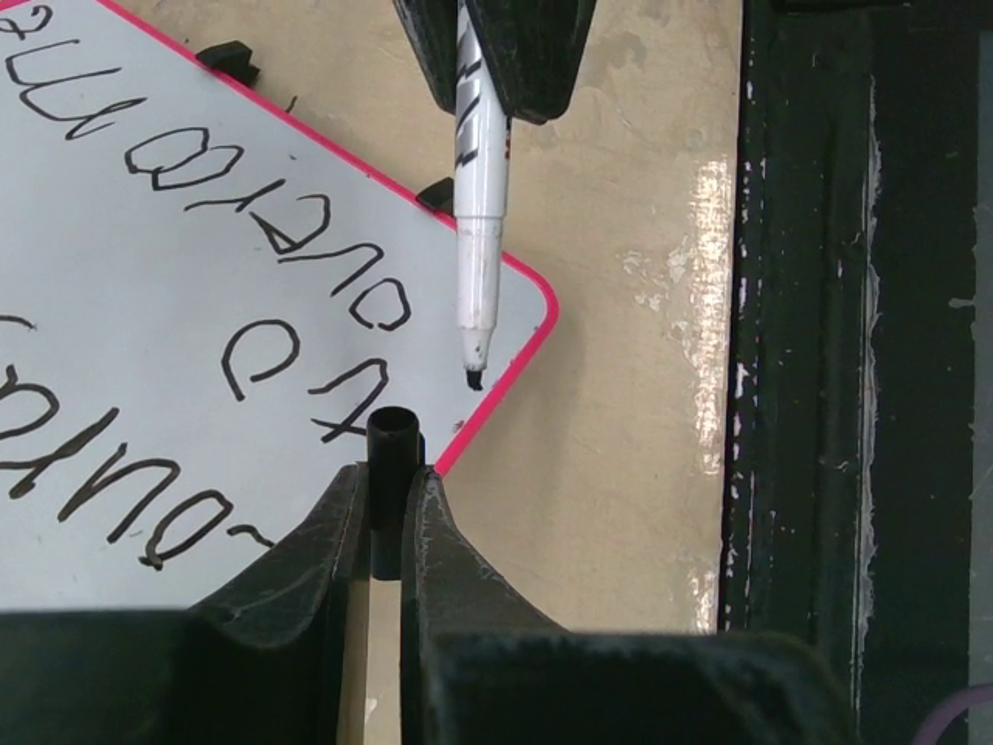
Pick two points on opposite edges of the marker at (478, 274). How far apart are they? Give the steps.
Physical size ~ 6.2 cm
Edges: (476, 390), (484, 64)
Apparent size = sqrt((484 - 476)**2 + (390 - 64)**2) = 326 px
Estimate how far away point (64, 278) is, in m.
0.276
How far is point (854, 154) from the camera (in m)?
0.346
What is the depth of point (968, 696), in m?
0.285
